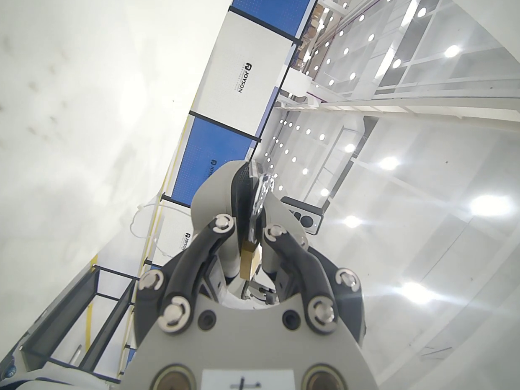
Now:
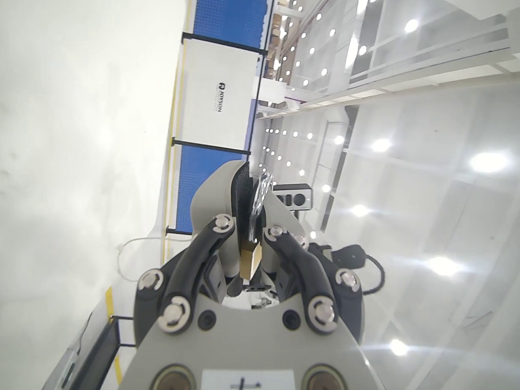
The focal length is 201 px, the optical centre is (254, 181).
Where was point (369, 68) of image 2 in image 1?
[398, 83]
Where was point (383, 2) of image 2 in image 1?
[430, 20]
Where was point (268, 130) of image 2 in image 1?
[282, 121]
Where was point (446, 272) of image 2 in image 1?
[419, 300]
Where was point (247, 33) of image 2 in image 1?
[285, 18]
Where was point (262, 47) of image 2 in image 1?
[297, 36]
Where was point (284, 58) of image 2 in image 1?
[316, 52]
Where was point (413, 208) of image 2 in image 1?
[404, 232]
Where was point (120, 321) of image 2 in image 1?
[102, 272]
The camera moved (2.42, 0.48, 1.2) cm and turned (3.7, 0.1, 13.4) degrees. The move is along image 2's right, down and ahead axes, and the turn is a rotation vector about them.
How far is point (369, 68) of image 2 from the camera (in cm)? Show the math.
Match in image 1: (398, 83)
Lens distortion: too large to triangulate
Estimated depth ≈ 806.1 cm
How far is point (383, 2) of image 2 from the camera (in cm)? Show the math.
Match in image 1: (430, 20)
Lens distortion: too large to triangulate
Estimated depth ≈ 726.1 cm
